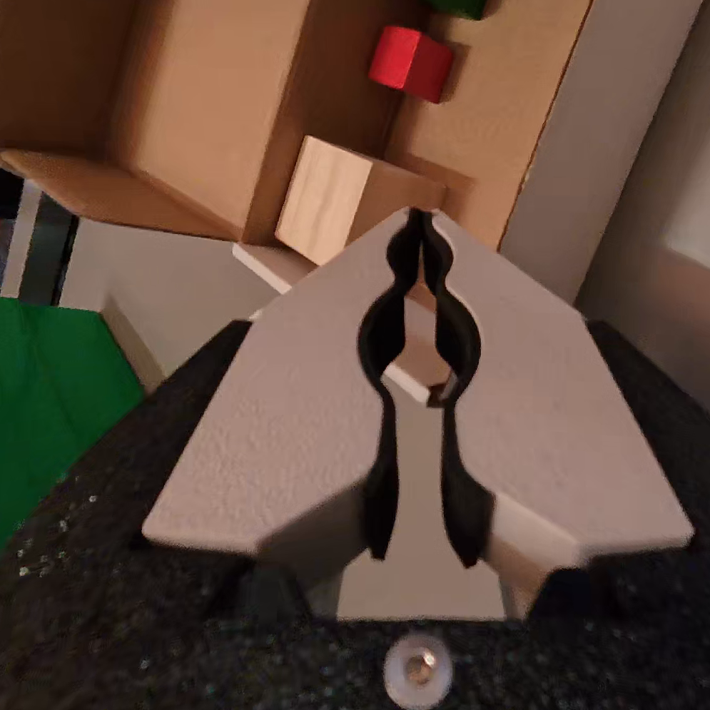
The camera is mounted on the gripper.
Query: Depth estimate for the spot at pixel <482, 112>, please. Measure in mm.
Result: About 187 mm.
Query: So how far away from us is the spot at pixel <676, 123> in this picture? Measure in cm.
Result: About 14.0 cm.
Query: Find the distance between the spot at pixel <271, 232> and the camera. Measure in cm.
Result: About 21.4 cm.
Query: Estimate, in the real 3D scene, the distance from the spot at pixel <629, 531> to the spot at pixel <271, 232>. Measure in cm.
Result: About 17.3 cm.
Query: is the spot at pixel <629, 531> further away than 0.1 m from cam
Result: No.
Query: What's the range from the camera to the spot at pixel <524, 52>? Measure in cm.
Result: About 17.4 cm.
